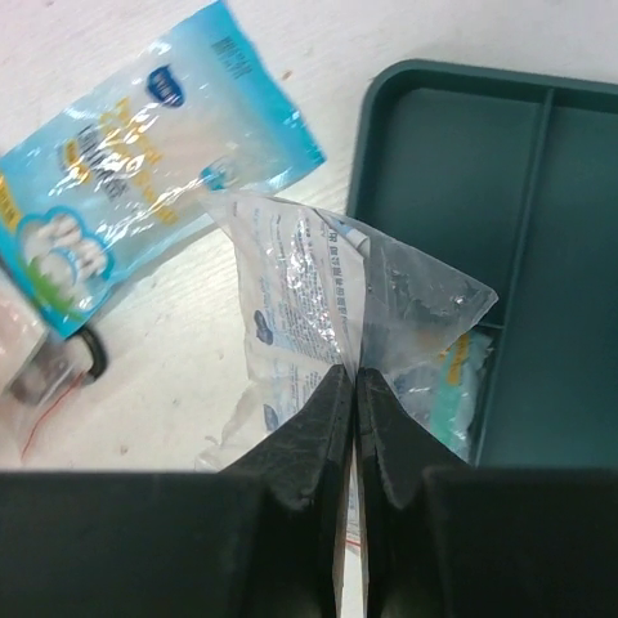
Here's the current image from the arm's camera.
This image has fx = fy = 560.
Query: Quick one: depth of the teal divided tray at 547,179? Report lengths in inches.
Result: 10.3 in
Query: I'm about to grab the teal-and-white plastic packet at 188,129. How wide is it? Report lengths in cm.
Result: 8.4 cm
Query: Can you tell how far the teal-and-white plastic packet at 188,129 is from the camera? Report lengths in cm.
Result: 26.8 cm
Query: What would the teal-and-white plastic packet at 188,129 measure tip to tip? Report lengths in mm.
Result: 172 mm
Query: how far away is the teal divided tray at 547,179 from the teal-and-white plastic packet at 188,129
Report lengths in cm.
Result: 17.3 cm
